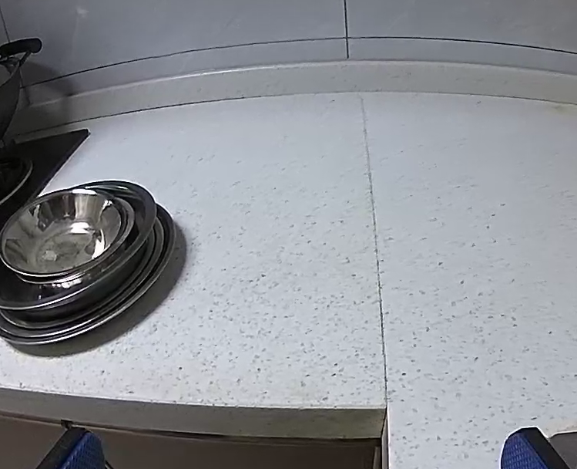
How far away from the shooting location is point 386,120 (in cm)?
63.8

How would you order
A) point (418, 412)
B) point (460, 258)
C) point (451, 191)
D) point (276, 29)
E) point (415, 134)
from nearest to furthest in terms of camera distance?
1. point (418, 412)
2. point (460, 258)
3. point (451, 191)
4. point (415, 134)
5. point (276, 29)

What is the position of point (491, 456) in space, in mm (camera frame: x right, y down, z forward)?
(128, 135, 255)

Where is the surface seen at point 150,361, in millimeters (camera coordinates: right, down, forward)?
(-106, 94, 343)

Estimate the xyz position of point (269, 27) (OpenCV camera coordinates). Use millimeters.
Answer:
(-30, -323, 690)

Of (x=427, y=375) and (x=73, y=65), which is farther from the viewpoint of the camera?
(x=73, y=65)

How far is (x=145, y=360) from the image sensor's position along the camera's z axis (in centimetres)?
34.4

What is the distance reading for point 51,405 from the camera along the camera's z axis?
336 millimetres

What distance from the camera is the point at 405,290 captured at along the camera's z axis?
0.379 meters

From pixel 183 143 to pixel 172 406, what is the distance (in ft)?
1.337

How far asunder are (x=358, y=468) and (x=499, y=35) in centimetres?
65.2

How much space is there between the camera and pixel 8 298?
0.358m

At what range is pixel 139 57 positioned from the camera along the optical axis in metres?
0.728

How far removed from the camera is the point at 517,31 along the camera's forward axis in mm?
646

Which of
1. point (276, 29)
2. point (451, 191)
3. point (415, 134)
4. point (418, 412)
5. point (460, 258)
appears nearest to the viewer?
point (418, 412)

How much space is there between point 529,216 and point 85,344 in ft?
1.436

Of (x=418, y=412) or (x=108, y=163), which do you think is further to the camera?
(x=108, y=163)

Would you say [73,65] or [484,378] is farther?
[73,65]

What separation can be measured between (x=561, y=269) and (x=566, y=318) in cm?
6.1

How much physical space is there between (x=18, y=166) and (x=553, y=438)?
29.41 inches

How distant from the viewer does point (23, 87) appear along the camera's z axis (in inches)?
30.02

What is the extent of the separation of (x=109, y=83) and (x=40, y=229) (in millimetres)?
411

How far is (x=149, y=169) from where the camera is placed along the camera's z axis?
23.13 inches
